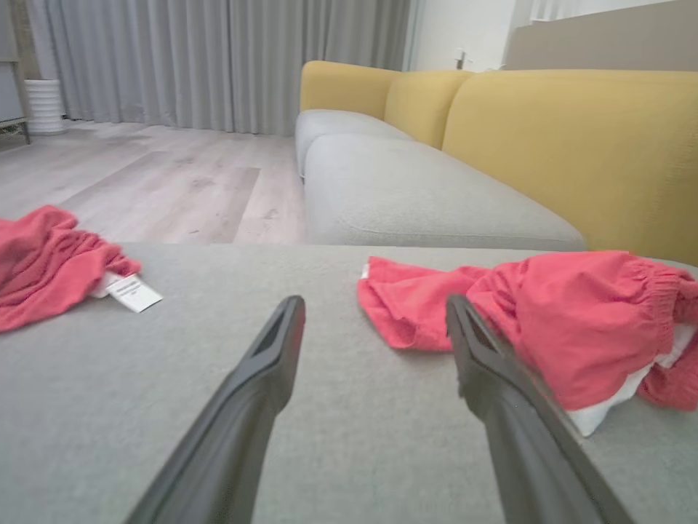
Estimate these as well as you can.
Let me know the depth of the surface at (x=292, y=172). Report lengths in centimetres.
Around 230.9 centimetres.
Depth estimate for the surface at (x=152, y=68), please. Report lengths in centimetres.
The surface at (x=152, y=68) sits about 325.0 centimetres away.
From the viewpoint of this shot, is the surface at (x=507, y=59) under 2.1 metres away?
Yes.
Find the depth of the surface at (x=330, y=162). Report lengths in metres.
That's 1.069 metres.
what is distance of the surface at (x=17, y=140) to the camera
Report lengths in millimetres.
2446 millimetres, roughly.
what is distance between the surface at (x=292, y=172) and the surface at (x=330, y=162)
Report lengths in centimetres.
Just about 130.6 centimetres.
